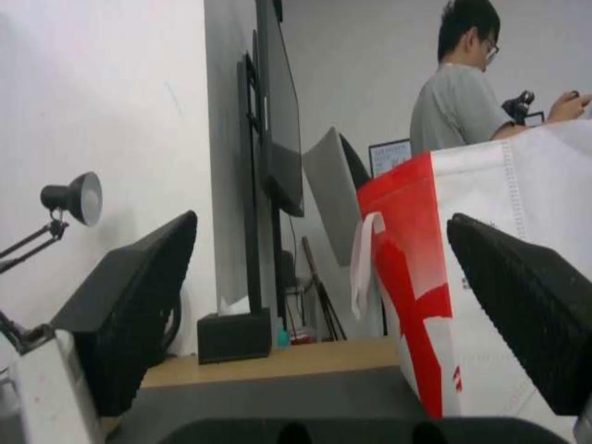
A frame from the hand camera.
From this vantage point, how far off is the spot at x=348, y=118?
[a] 1463 millimeters
[b] 1011 millimeters
[c] 3065 millimeters
[d] 2118 millimeters
Answer: c
From this vantage point, how far off is the spot at x=207, y=211?
[a] 472 millimeters
[b] 4464 millimeters
[c] 999 millimeters
[d] 2112 millimeters
Answer: c
From this vantage point, how far off is the spot at x=29, y=92?
[a] 1082 millimeters
[b] 707 millimeters
Answer: a
From this vantage point, how far off is the spot at x=260, y=322?
[a] 834 millimeters
[b] 1572 millimeters
[c] 443 millimeters
[d] 235 millimeters
Answer: a
From this vantage point, how far off is the spot at x=58, y=274?
[a] 1020 millimeters
[b] 466 millimeters
Answer: a
